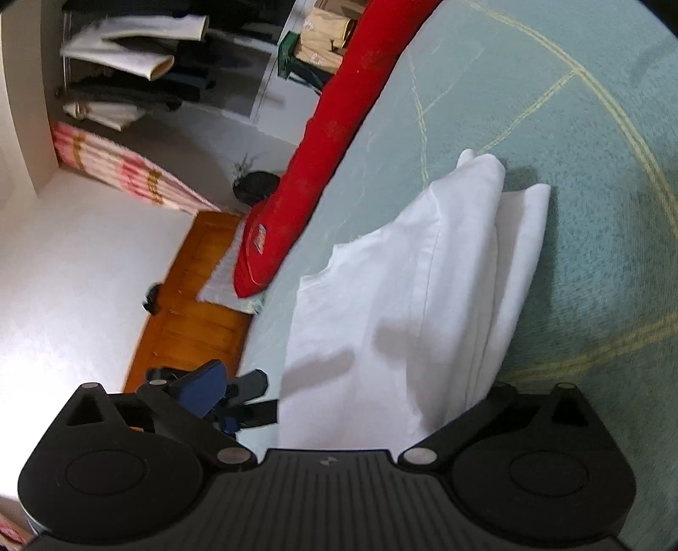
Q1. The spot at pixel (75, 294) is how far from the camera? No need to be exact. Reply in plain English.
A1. 1.4m from the camera.

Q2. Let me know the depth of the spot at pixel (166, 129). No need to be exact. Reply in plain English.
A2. Looks like 2.2m.

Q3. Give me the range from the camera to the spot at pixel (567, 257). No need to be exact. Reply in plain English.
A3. Around 0.1m.

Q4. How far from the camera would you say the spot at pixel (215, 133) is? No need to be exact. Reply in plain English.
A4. I'd say 2.4m.

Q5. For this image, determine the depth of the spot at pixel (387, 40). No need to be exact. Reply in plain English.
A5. Around 0.5m.

